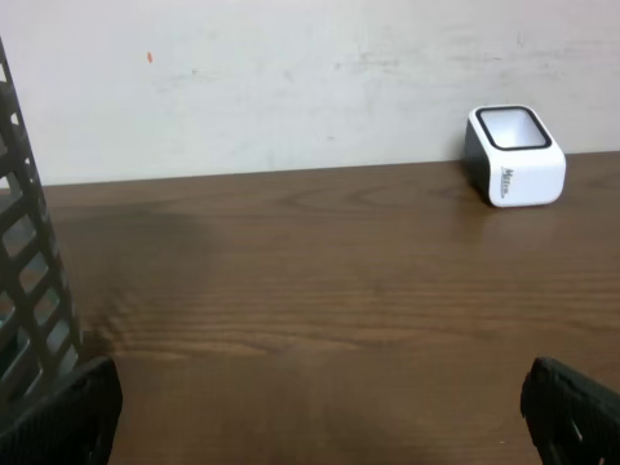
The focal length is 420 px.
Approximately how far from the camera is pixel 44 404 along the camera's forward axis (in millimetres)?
73

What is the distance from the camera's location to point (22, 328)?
22.2cm

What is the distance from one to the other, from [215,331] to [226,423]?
3.42 inches

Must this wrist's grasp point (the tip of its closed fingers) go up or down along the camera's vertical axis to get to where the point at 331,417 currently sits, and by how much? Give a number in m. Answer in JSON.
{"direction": "down", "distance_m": 0.085}

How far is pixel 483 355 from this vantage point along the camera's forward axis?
0.30 m

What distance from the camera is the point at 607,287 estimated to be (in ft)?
1.14

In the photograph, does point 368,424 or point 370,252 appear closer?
point 368,424

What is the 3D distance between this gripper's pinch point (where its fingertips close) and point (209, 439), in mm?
201

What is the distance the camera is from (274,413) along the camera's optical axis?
273 millimetres

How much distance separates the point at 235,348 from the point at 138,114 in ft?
1.28

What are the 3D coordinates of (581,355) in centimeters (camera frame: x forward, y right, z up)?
(29.2, 19.4, -8.8)

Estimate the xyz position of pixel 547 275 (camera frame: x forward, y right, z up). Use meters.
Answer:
(0.368, 0.212, -0.039)

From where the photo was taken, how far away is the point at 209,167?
607 mm

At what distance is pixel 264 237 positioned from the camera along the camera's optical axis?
0.46 m

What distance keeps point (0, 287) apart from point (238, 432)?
0.510ft

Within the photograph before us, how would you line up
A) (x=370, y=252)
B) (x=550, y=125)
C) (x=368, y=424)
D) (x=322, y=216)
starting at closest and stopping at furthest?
(x=368, y=424), (x=370, y=252), (x=322, y=216), (x=550, y=125)

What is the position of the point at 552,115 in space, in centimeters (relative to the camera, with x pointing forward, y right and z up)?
(56.2, 33.1, 16.0)

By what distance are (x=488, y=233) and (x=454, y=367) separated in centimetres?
18.9

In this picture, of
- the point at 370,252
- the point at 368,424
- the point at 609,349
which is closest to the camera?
the point at 368,424

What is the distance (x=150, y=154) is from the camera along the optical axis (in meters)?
0.60

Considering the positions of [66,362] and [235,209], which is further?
[235,209]

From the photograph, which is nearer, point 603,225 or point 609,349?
point 609,349

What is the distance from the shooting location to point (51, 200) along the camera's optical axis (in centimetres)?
57.9

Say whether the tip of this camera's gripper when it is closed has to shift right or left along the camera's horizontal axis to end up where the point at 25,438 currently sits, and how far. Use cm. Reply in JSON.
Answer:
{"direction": "left", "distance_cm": 4.7}

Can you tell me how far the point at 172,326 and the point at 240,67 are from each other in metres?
0.34

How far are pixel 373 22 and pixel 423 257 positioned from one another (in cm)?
29.4

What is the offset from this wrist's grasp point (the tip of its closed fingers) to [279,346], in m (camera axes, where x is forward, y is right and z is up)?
(0.227, -0.024, -0.054)
